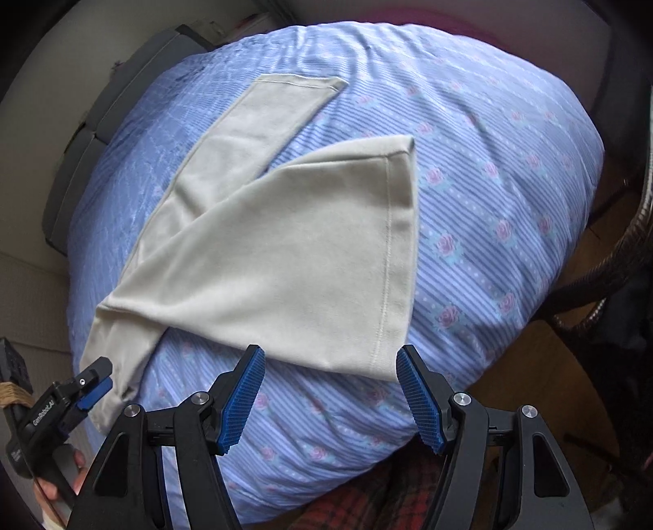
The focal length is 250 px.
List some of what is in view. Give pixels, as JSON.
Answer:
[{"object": "grey headboard", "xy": [102, 122]}]

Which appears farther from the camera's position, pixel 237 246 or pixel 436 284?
pixel 237 246

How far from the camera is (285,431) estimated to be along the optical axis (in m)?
0.24

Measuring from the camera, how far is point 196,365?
277 mm

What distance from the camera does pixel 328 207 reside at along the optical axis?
9.10 inches

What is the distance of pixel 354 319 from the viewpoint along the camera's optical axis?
0.699 feet

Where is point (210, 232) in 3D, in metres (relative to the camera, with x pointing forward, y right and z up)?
(0.287, -0.150, 0.060)

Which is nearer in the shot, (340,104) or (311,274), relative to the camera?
(311,274)

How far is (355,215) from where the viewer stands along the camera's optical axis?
0.22 m

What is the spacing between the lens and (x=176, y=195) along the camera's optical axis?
369mm

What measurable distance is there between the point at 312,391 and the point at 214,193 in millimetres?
293

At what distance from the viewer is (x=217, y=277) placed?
10.88 inches

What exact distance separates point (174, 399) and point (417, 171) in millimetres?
420

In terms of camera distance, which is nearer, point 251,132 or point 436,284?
point 436,284

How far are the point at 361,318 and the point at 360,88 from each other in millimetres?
293

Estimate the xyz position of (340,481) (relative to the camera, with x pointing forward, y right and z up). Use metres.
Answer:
(0.246, 0.013, -0.258)

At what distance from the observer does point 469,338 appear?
0.21 metres

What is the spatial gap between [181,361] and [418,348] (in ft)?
0.98
